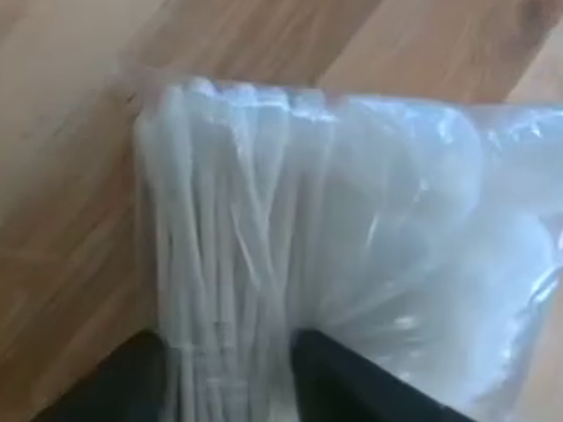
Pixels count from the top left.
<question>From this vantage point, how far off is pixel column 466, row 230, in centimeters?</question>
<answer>About 12.1 cm from the camera.</answer>
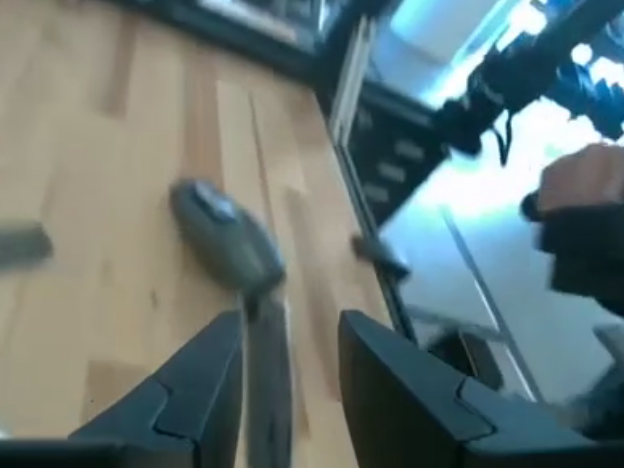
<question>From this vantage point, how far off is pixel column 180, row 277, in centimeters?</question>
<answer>About 33.8 cm from the camera.</answer>
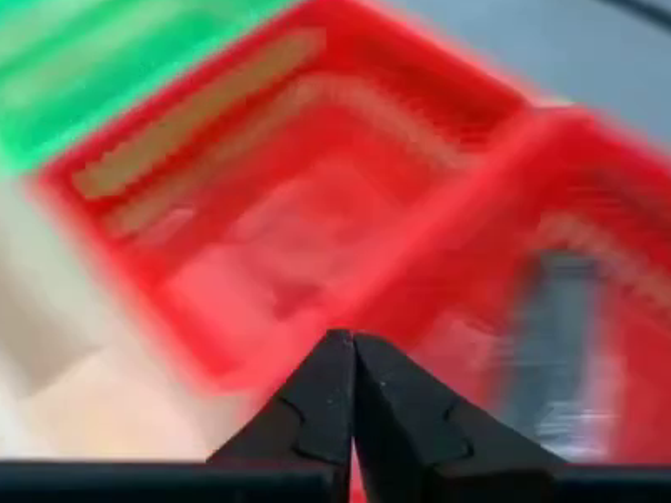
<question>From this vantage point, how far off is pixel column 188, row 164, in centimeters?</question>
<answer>About 23.0 cm from the camera.</answer>
